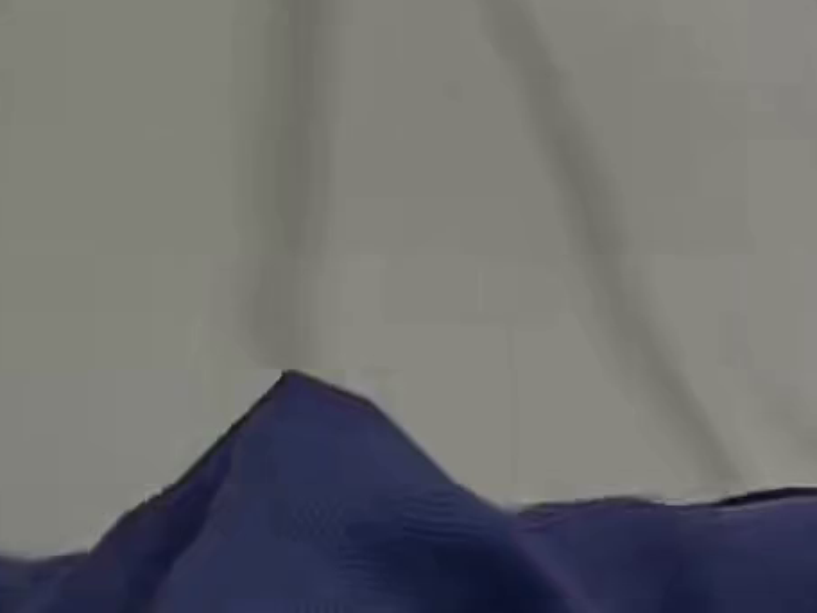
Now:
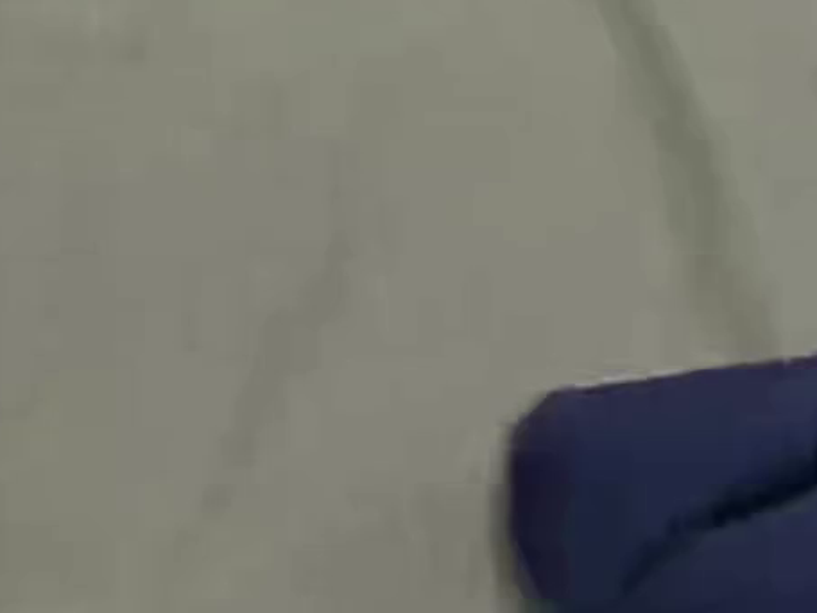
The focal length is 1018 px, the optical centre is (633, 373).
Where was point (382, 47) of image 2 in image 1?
out of view
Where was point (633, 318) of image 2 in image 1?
[158, 307]
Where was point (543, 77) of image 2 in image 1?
out of view
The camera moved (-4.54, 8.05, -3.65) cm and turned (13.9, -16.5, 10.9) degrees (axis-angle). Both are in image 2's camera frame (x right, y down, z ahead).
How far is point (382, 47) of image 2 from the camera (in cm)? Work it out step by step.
Same point in image 1: out of view, so can't triangulate
Estimated depth ≈ 39.3 cm
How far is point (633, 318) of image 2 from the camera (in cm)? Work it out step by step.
Same point in image 1: (158, 307)
Lens distortion: too large to triangulate
Estimated depth ≈ 30.8 cm
